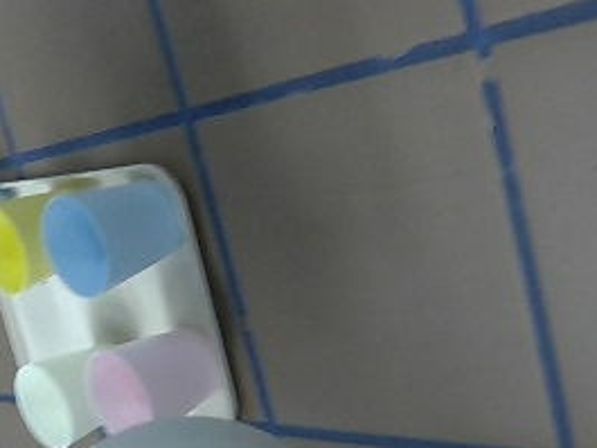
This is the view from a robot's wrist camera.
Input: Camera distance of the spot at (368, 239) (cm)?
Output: 65.9
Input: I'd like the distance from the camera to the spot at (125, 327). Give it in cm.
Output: 87.2
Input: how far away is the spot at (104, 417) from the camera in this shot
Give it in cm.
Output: 78.1
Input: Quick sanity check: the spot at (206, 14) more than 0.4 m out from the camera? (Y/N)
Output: Y
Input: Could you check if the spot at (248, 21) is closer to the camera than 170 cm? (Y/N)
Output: Y
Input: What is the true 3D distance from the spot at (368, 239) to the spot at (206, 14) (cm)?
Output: 18.4
